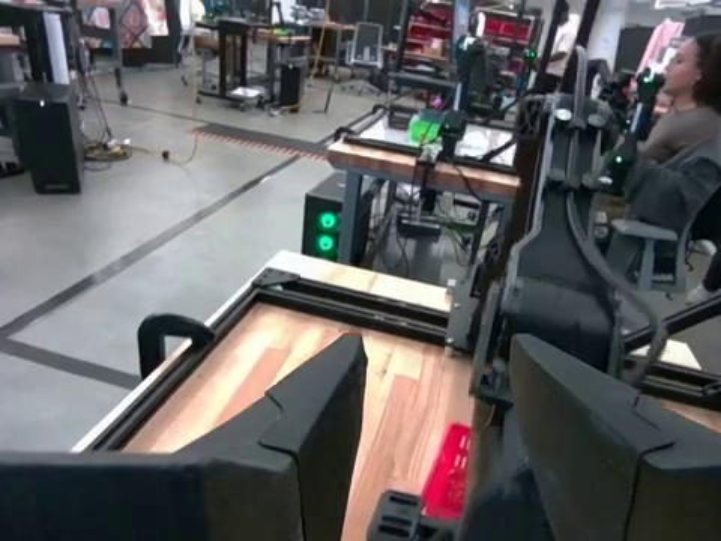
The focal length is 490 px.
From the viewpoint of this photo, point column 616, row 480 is 0.06 m away.
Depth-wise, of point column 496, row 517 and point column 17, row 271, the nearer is point column 496, row 517.
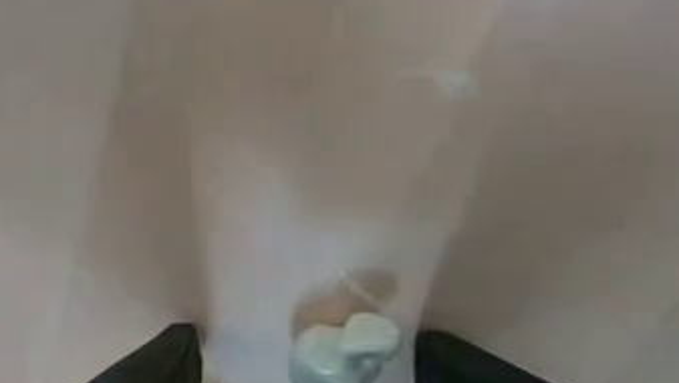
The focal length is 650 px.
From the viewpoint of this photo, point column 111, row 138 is 0.09 m away.
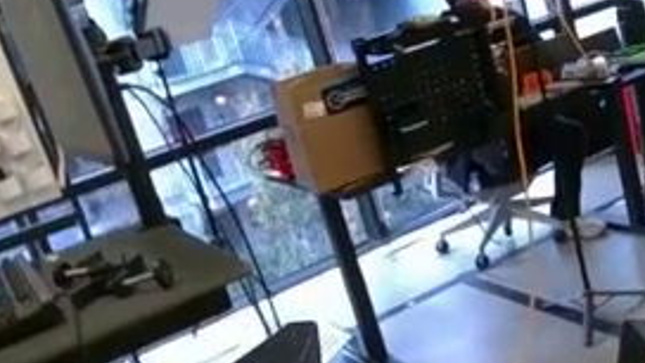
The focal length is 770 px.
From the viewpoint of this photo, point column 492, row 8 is 2.56 m away.
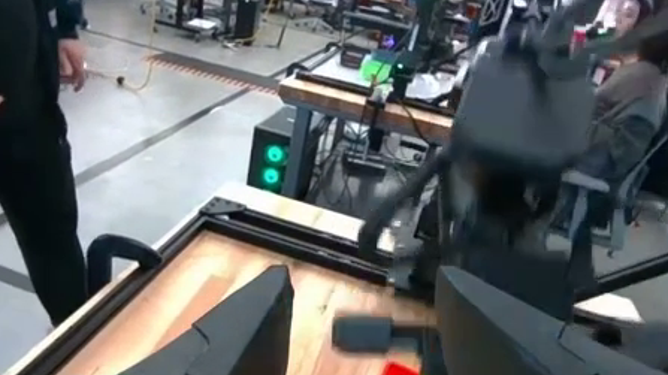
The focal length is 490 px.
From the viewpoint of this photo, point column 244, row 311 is 0.08 m away.
